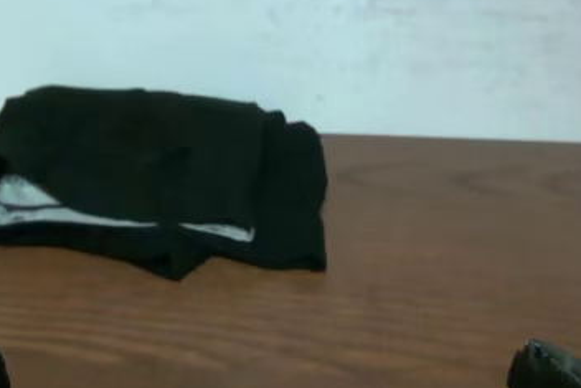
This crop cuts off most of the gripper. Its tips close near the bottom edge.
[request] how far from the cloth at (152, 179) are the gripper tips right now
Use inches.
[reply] Something like 15 inches.
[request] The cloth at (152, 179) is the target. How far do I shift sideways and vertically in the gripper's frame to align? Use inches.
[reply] The gripper should go 4 inches to the left and 5 inches down.
